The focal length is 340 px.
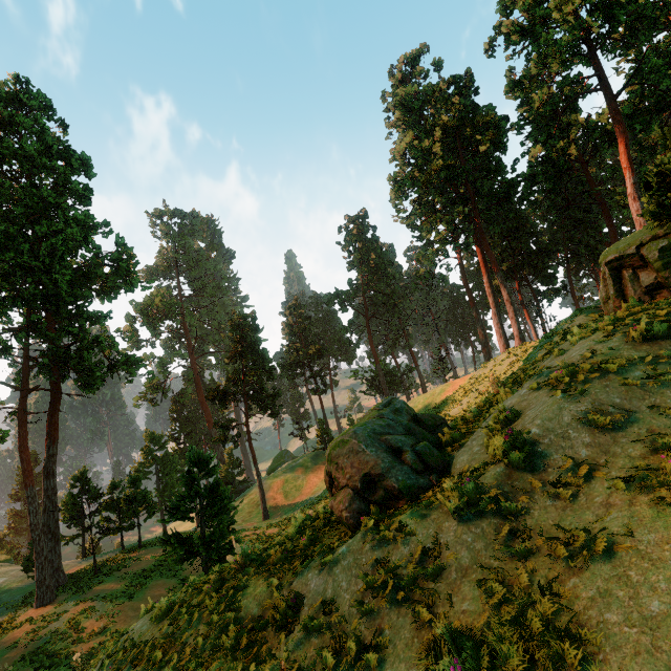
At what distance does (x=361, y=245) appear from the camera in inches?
2263

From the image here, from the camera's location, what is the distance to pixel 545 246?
43.0 meters

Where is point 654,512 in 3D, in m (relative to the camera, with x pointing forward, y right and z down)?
(3.97, 3.77, 2.09)

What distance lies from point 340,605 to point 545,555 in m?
3.49

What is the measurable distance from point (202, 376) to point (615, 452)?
7274cm

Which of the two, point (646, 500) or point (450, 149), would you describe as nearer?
point (646, 500)

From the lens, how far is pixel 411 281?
6994 cm

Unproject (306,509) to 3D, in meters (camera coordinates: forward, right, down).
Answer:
(33.88, -2.91, 17.52)

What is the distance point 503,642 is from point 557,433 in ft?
11.9

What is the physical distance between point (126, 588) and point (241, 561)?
66.6ft

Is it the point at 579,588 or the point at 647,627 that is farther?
the point at 579,588

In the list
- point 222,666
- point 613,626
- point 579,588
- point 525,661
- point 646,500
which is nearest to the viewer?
point 613,626

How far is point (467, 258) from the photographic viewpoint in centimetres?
6988

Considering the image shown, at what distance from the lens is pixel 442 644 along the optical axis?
13.0 feet

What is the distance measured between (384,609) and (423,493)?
2741mm

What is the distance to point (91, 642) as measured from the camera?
674 inches

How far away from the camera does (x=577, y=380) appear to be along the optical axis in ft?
22.4

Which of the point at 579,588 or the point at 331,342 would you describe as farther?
the point at 331,342

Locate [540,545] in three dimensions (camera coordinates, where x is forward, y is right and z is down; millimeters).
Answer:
(4559, 2785, 2856)

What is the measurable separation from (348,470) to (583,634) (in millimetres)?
5542

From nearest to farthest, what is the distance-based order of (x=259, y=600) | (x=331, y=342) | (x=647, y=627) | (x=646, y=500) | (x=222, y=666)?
1. (x=647, y=627)
2. (x=646, y=500)
3. (x=222, y=666)
4. (x=259, y=600)
5. (x=331, y=342)

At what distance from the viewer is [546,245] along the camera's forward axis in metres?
42.9

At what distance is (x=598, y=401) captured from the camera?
6.13 metres
